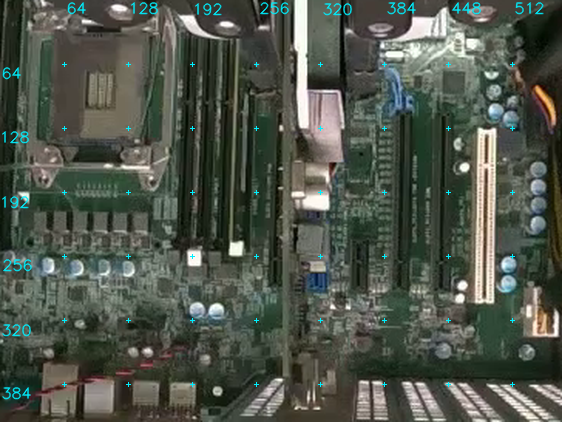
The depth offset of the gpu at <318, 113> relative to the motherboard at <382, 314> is -15.5 cm.
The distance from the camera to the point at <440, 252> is 29.2 cm.
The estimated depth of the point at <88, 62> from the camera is 33.2 cm.
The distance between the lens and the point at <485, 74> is 30.6 cm.
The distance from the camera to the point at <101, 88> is 33.1 cm.
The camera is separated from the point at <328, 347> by 30.3 cm.
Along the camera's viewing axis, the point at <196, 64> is 32.5 cm out.
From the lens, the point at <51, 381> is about 28.9 cm away.
